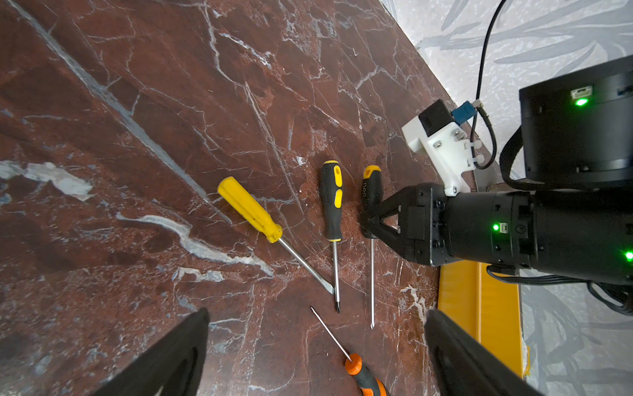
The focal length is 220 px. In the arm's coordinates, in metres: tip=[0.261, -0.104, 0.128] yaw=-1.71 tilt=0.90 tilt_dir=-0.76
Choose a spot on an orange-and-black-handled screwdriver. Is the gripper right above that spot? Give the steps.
Orange-and-black-handled screwdriver: pixel (363, 380)
Going straight down, the gripper lands at: (233, 287)
Error right in the picture: about 0.136 m
Error up in the picture: about -0.096 m
Picture right, in the arm's axes = (cos(yaw), sin(yaw)) = (cos(-1.71), sin(-1.71)) = (-0.139, -0.990)
Picture up, in the arm's axes = (-sin(yaw), cos(yaw)) = (0.990, -0.139)
Move = error right * picture right + error up * picture up = 0.136 * (-0.139, -0.990) + (-0.096) * (0.990, -0.139) = (-0.114, -0.121) m
Target = tip + move = (0.261, -0.104) + (-0.114, -0.121) = (0.147, -0.225) m
Length of the move = sqrt((-0.114)^2 + (-0.121)^2) = 0.166 m
Lined up (within 0.02 m)? 0.166 >= 0.02, so no
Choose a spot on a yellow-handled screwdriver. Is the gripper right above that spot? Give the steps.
Yellow-handled screwdriver: pixel (330, 171)
Going straight down, the gripper lands at: (233, 287)
Error right in the picture: about 0.089 m
Error up in the picture: about 0.106 m
Picture right, in the arm's axes = (cos(yaw), sin(yaw)) = (cos(-1.71), sin(-1.71)) = (-0.139, -0.990)
Picture up, in the arm's axes = (-sin(yaw), cos(yaw)) = (0.990, -0.139)
Move = error right * picture right + error up * picture up = 0.089 * (-0.139, -0.990) + 0.106 * (0.990, -0.139) = (0.093, -0.103) m
Target = tip + move = (0.261, -0.104) + (0.093, -0.103) = (0.354, -0.207) m
Length of the move = sqrt(0.093^2 + (-0.103)^2) = 0.139 m
Lined up (within 0.02 m)? 0.139 >= 0.02, so no
